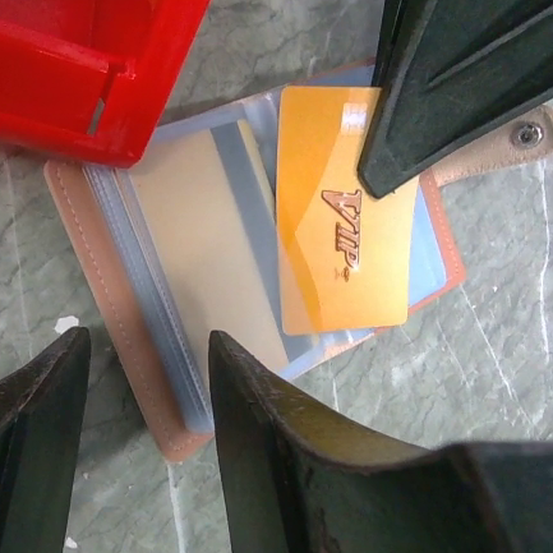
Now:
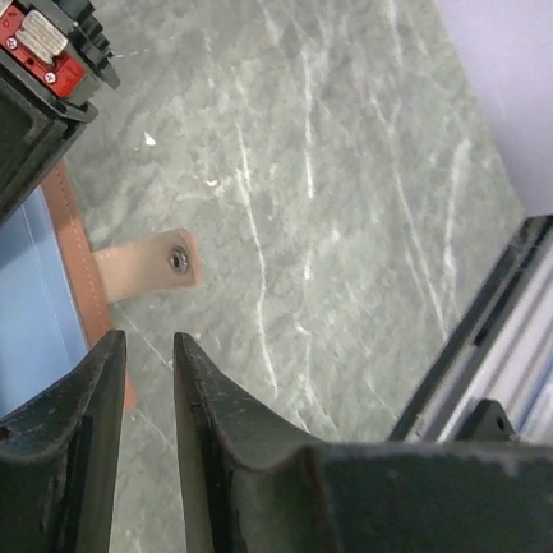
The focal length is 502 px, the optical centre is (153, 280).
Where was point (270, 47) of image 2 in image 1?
out of view
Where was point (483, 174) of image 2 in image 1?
out of view
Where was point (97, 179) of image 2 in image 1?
hidden
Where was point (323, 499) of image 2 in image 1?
on the gripper
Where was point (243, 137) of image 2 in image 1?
hidden
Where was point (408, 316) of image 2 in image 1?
out of view
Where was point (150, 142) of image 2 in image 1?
hidden
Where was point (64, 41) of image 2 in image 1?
out of view
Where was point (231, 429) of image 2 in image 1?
on the gripper
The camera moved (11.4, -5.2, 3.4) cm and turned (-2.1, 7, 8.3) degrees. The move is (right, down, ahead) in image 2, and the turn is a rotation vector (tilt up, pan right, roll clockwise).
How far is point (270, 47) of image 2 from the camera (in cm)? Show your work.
Same point in image 1: out of view, so can't triangulate
Depth by eye ≈ 25.7 cm
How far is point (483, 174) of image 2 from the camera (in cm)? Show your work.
Same point in image 1: out of view, so can't triangulate
Depth by eye ≈ 35.5 cm
